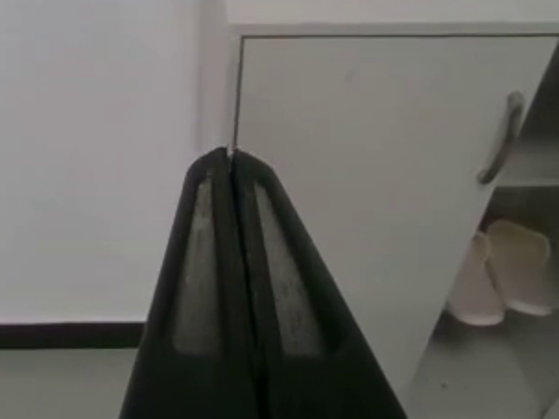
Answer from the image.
**Question:** What depth does the camera see the spot at (142, 216) at (cm)? Digits only.
**Answer:** 103.0

**Question:** Depth to the closed door at (377, 207), please. In cm, please. Digits only.
**Answer:** 65.2

**Question:** Range to the spot at (45, 364) (cm)? Digits only.
**Answer:** 119.6

**Question:** Range to the spot at (58, 320) (cm)? Digits only.
**Answer:** 117.6

**Question:** What is the direct line distance between the spot at (74, 275) and the closed door at (377, 207) (cm)? Digits only.
**Answer:** 67.1

**Question:** So how far away from us is the spot at (154, 119) in this picture (cm)? Digits only.
**Answer:** 90.1

